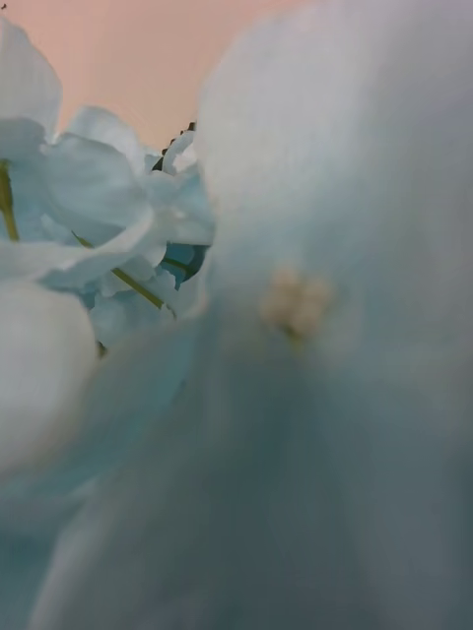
Give the depth of the spot at pixel (223, 43) relative to the camera. In centimeters, please. A rough figure will do. Number only.

14

Give the depth of the spot at pixel (55, 51) relative to the camera. In centimeters, please. A rough figure will do. Number only.

14

Give the depth of the spot at pixel (146, 138) relative to the camera. In centimeters, please. A rough figure will do. Number only.

13

Give the depth of the spot at pixel (154, 94) relative to the camera. In centimeters, please. A rough figure will do. Number only.

14

Give the depth of the spot at pixel (221, 39) relative to the camera. In centimeters, please. A rough figure will do. Number only.

14

Give the depth of the spot at pixel (73, 103) relative to the camera. In centimeters, please. A rough figure will do. Number only.

14

